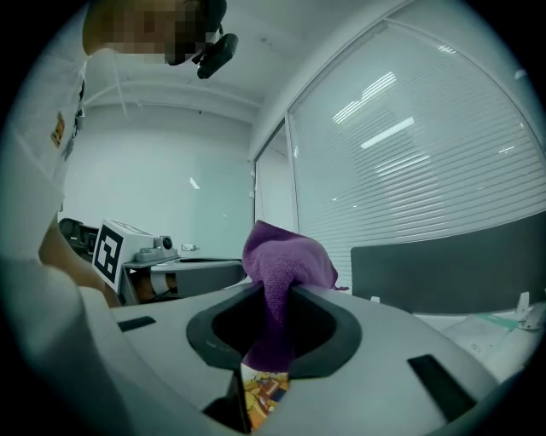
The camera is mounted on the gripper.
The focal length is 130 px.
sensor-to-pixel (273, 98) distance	5 ft.
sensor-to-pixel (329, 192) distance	2 ft.
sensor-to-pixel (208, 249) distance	5 ft.
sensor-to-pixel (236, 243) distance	5 ft.
